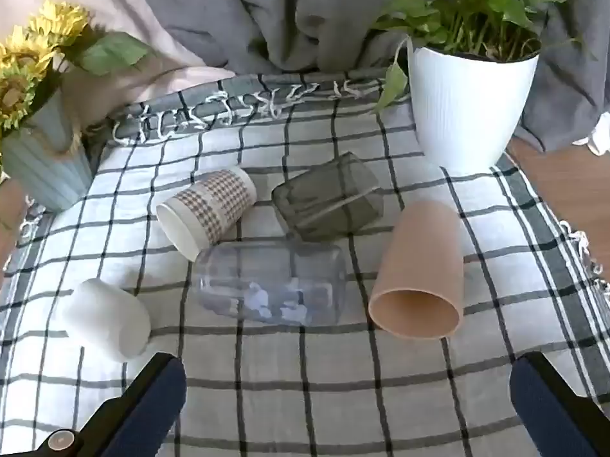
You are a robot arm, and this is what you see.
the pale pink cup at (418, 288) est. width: 6.6 cm
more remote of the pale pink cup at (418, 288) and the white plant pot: the white plant pot
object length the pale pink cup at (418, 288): 12.1 cm
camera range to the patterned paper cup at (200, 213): 36.0 cm
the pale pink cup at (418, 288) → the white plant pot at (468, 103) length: 20.0 cm
